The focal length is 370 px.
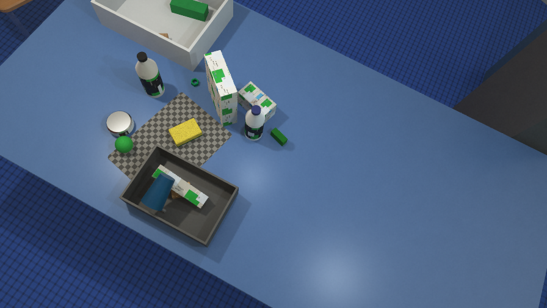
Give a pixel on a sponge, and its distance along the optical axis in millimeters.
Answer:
(185, 132), 1250 millimeters

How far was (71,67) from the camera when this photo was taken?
4.343ft

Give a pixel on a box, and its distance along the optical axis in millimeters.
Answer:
(256, 98), 1271 millimeters

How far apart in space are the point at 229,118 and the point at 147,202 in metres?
0.389

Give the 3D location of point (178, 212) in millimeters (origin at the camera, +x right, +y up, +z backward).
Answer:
(-305, -187, -1181)

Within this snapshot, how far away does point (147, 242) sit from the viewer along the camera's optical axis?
1883mm

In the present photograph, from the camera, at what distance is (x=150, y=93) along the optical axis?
1.288m

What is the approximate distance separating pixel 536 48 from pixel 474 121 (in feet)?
1.744

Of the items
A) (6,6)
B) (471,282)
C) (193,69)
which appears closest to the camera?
(471,282)

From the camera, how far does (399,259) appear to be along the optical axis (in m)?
1.204

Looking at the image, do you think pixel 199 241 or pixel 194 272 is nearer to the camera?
pixel 199 241

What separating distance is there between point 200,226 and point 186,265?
2.609ft

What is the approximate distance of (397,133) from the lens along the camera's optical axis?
1364mm

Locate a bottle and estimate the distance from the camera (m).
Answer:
(254, 123), 1.173 m

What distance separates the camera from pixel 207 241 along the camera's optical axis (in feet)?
3.576

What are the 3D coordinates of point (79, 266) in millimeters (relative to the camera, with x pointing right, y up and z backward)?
(-956, -552, -1814)

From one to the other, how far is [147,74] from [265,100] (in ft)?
1.296

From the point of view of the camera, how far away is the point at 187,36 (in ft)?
4.643

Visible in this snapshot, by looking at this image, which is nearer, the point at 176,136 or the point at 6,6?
the point at 176,136

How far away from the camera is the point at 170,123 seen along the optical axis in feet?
4.221

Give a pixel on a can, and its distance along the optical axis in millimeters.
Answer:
(119, 123), 1232 millimeters
